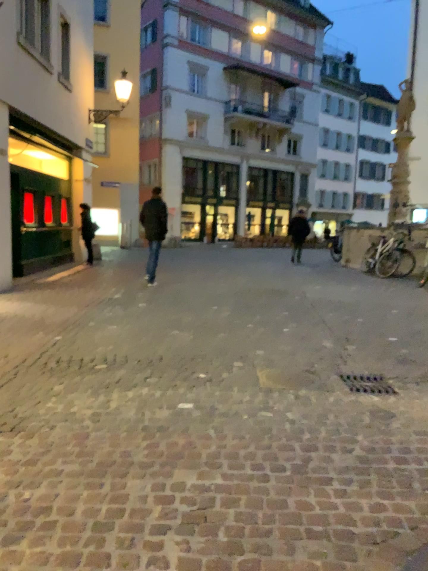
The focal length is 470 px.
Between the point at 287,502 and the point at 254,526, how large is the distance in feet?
0.78

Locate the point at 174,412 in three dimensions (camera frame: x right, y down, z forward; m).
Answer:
(-0.26, 0.89, 3.16)

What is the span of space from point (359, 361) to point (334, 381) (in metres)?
0.66

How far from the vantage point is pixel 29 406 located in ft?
10.7

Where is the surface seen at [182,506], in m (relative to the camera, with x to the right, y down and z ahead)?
(-0.14, 1.02, 2.13)

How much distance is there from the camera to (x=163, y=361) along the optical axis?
4293mm

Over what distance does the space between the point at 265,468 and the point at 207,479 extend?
12.5 inches

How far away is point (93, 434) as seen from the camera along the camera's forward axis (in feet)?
9.25

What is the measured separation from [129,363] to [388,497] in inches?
101

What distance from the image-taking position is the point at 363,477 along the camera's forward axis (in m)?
2.37

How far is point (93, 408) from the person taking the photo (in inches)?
127

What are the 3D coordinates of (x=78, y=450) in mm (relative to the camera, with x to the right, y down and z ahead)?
(-749, 949, 2631)

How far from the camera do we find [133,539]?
1.91 m

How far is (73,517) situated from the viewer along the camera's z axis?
2057 millimetres

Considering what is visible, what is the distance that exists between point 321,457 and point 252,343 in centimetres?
236

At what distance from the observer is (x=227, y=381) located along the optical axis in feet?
12.4

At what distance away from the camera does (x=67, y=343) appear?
190 inches
